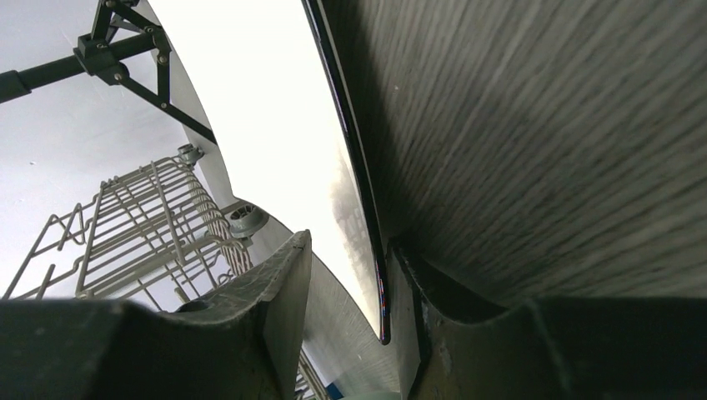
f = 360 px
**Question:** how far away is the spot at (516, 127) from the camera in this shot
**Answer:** ~76 mm

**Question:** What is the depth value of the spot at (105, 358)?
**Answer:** ~32 mm

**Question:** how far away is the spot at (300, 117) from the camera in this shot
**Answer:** ~152 mm

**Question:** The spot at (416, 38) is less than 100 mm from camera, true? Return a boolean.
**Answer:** true

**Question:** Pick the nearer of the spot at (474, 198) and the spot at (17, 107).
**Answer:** the spot at (474, 198)

